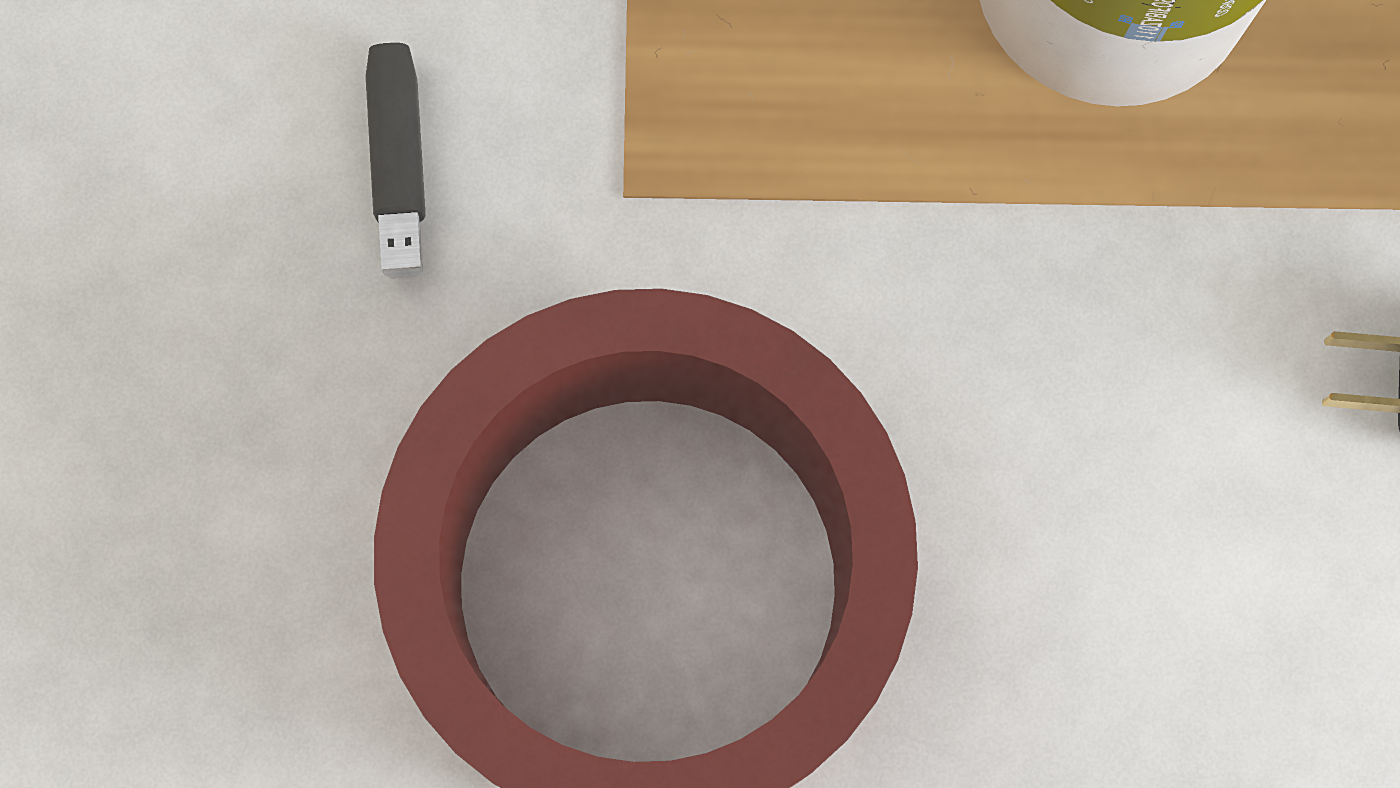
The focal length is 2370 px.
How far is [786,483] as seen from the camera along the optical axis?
0.486 metres

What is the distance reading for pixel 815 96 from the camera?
1.644 feet

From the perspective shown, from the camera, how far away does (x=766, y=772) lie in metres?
0.427

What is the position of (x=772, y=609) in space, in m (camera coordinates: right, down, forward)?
(0.015, 0.044, 0.481)

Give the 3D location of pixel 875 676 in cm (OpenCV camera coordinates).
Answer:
(3.2, 5.1, 43.0)

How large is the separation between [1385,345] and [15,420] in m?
0.280

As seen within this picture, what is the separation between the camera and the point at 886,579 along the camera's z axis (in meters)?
0.434

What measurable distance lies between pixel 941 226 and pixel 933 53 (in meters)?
0.038

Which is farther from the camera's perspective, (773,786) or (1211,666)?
(1211,666)

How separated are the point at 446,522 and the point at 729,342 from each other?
0.063 m

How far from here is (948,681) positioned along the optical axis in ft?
1.569

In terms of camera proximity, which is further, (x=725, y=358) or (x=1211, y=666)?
(x=1211, y=666)

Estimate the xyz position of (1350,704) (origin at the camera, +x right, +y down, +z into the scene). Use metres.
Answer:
(0.131, 0.063, 0.478)

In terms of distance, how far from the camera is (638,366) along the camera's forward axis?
1.492 ft

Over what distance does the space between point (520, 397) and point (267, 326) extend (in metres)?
0.075

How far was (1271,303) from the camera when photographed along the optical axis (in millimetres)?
495

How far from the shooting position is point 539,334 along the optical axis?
44.2 centimetres

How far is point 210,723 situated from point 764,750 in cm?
11.9

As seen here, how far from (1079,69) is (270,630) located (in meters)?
0.201

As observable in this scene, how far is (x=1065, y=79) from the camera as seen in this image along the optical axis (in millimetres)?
494
